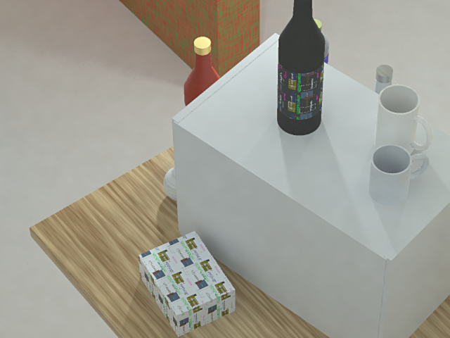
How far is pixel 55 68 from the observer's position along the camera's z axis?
172.36 inches

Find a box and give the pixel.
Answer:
(187, 283)

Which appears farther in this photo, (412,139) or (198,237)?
(198,237)

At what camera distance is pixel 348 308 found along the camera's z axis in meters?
2.508

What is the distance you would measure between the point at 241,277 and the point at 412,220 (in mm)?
433

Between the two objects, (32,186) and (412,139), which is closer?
(412,139)

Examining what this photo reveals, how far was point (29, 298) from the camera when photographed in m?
3.830

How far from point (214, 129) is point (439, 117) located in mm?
1816

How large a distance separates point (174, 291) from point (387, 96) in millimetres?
517

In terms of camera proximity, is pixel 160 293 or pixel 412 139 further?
pixel 160 293

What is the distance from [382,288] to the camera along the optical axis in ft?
7.860

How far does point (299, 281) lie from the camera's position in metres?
2.568

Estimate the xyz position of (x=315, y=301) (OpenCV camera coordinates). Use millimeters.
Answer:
(157, 230, 2572)

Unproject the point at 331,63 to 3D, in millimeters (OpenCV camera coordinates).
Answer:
(316, -314, 4376)

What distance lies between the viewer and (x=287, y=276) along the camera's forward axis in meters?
2.586

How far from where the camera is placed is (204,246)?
2.668m

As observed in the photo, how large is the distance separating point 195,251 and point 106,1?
80.45 inches

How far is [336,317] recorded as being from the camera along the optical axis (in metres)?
2.556
